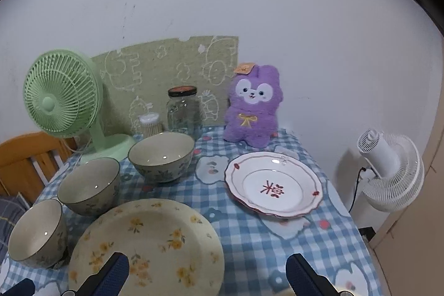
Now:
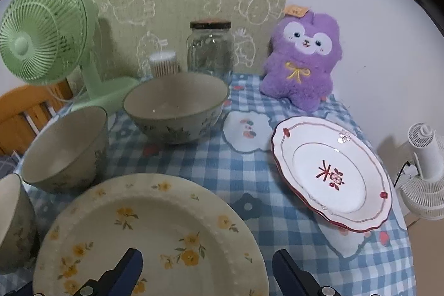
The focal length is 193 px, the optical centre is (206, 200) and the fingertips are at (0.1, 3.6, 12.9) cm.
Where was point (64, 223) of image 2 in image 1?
[94, 230]
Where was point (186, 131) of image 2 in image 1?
[170, 172]
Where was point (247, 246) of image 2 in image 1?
[208, 230]
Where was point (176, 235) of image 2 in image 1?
[167, 232]
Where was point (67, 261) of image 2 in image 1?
[96, 253]
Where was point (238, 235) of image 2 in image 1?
[202, 225]
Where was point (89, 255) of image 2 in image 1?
[111, 250]
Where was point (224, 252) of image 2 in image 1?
[195, 236]
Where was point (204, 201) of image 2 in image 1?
[182, 210]
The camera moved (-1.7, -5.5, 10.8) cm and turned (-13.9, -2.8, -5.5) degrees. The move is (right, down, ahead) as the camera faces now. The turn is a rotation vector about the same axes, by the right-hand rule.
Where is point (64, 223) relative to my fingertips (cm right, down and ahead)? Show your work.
Match in image 1: (94, 230)
Lens distortion: large, but it has little effect on this depth
With the camera's turn undone = (94, 230) rotated by (13.9, 2.8, 5.5) degrees = (106, 173)
Parallax in y = 173 - 223 = -50 px
Pixels from centre = 173 - 200 = -27 px
Depth = (focal length * move down - pixels from centre * move ahead) / parallax = (193 * (-5.5) - (-27) * 10.8) / (-50) = (-1061.5 - (-291.6)) / (-50) = -769.9 / (-50) = 15.4 cm
Right of the camera ≈ -14.4 cm
Down from the camera ≈ 2.3 cm
Offset = (right, down, depth) - fingertips = (-14.4, 2.3, 15.4) - (0.1, 3.6, 12.9) = (-14.5, -1.3, 2.5) cm
Would closing now pinch that exact spot? no
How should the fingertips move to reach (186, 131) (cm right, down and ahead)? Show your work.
Match in image 1: (170, 172)
Lens distortion: too large to triangulate
Estimated depth ≈ 18.7 cm
Right of the camera ≈ -2.1 cm
Down from the camera ≈ -7.0 cm
Offset = (right, down, depth) - fingertips = (-2.1, -7.0, 18.7) - (0.1, 3.6, 12.9) = (-2.2, -10.6, 5.8) cm
Would closing now pinch that exact spot? no
